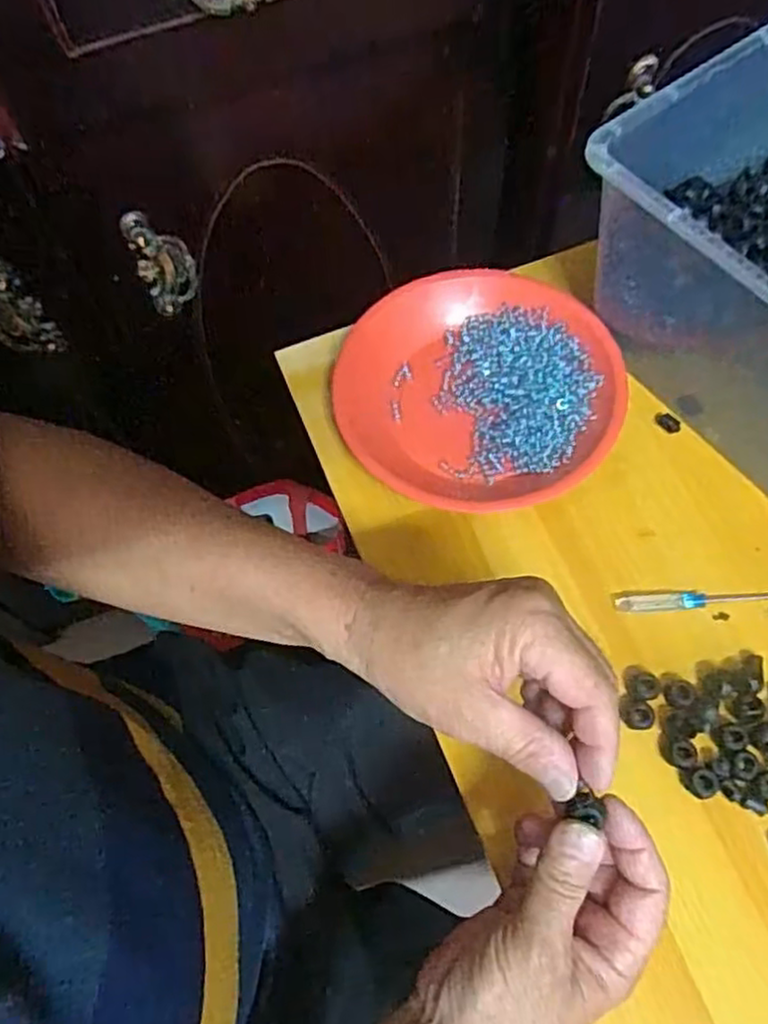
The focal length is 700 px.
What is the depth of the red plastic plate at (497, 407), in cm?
49.6
